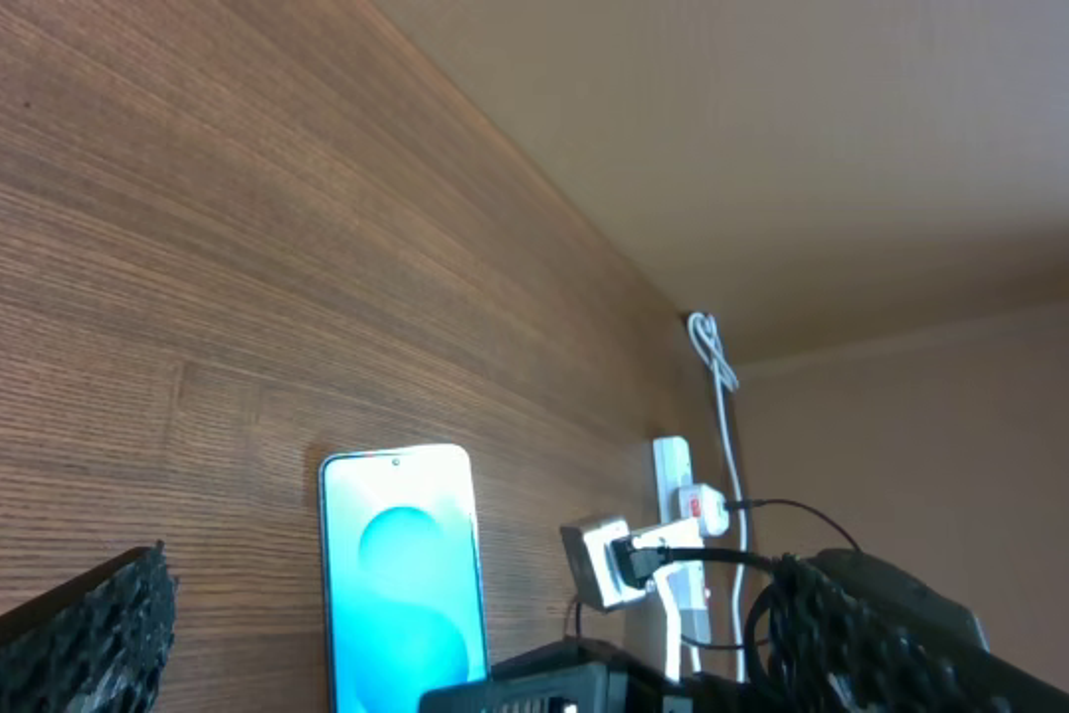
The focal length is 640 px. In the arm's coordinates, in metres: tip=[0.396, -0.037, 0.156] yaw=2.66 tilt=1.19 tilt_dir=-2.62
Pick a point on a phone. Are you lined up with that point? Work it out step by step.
Phone: pixel (406, 622)
Going straight down, the gripper lands at: (10, 615)
Gap right in the image ≈ 0.164 m
Gap up in the image ≈ 0.006 m
Image right, in the arm's axes = (cos(yaw), sin(yaw)) = (cos(2.66), sin(2.66)) = (-0.886, 0.463)
Image up, in the arm's axes = (-sin(yaw), cos(yaw)) = (-0.463, -0.886)
Move = gap right · image right + gap up · image up = 0.164 · (-0.886, 0.463) + 0.006 · (-0.463, -0.886) = (-0.148, 0.071) m
New position = tip + move = (0.396, -0.037) + (-0.148, 0.071) = (0.248, 0.034) m
Distance to move = √((-0.148)² + 0.071²) = 0.164 m
Lined up (within 0.02 m)? 0.164 ≥ 0.02, so no
